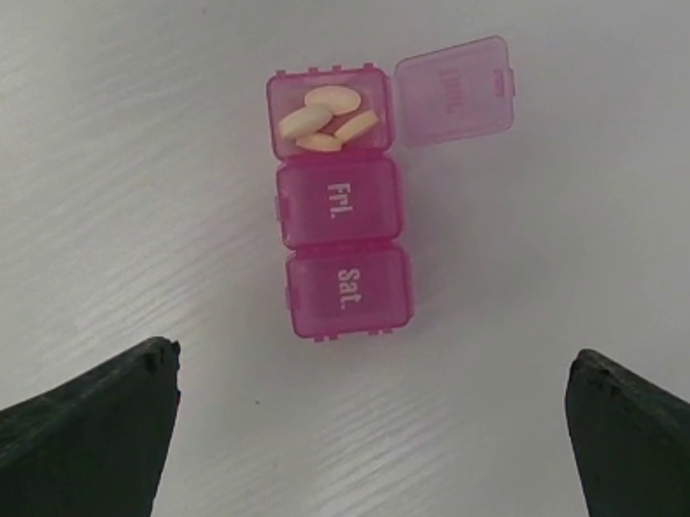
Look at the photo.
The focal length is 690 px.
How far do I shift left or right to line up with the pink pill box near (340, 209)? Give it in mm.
10 millimeters to the left, roughly.

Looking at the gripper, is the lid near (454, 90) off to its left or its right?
Looks like right.

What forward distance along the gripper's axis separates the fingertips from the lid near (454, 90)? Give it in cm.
Something like 9.4 centimeters.

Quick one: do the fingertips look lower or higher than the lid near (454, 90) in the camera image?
In the camera image, the fingertips appear lower than the lid near (454, 90).

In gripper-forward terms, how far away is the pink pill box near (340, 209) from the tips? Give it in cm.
Around 7.4 centimeters forward.

